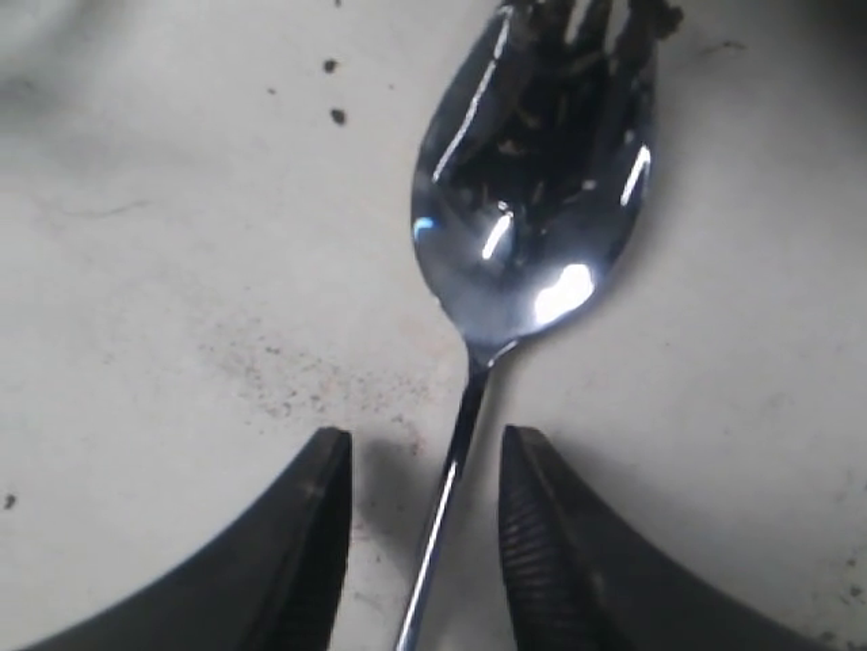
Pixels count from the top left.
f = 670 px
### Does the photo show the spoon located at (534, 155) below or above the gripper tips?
Above.

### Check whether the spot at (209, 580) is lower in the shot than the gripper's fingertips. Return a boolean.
True.

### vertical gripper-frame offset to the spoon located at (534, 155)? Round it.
Up: 6 cm.

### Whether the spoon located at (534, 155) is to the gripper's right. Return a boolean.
True

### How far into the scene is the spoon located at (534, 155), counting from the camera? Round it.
Approximately 11 cm.

